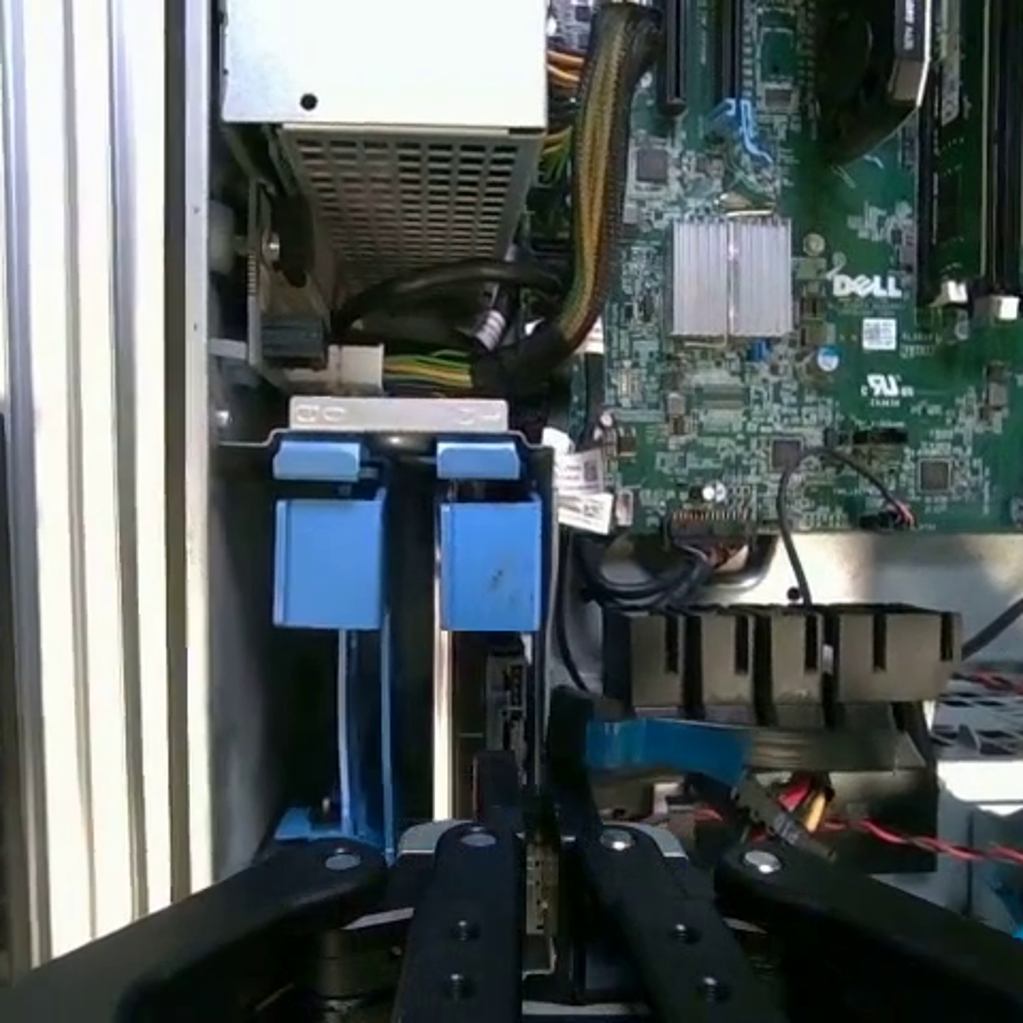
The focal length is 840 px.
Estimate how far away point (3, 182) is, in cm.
32.3
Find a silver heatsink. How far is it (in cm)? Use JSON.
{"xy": [729, 265], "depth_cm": 30.5}
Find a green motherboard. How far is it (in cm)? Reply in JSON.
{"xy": [1004, 427], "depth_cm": 32.0}
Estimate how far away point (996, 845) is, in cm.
22.7
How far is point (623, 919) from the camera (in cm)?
8.9
